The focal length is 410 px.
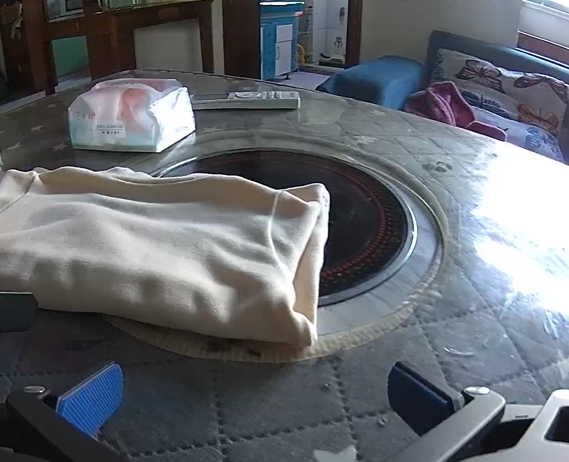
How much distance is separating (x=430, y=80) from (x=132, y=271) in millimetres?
1692

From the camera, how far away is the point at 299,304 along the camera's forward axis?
224mm

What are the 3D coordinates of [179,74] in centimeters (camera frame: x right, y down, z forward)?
(-19.7, -30.5, 73.5)

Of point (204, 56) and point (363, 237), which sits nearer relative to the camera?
point (363, 237)

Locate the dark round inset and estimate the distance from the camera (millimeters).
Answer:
(371, 220), 320 millimeters

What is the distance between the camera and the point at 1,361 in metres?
0.182

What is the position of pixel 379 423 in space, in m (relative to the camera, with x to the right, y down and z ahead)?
(0.045, 0.086, 0.168)

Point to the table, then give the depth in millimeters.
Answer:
(504,303), 234 millimeters

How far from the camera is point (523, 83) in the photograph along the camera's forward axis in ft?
4.581

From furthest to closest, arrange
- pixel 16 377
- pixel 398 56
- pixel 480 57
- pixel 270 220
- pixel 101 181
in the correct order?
pixel 398 56, pixel 480 57, pixel 101 181, pixel 270 220, pixel 16 377

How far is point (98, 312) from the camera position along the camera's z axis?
219mm

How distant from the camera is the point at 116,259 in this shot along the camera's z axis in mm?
222

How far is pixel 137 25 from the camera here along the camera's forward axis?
1791 millimetres

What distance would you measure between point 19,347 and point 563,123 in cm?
182.2

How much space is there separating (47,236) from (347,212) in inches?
8.89

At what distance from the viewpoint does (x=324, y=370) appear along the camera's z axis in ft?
0.638

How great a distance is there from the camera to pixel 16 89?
3.525 m

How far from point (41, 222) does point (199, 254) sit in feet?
0.420

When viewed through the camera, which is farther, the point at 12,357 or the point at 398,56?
the point at 398,56
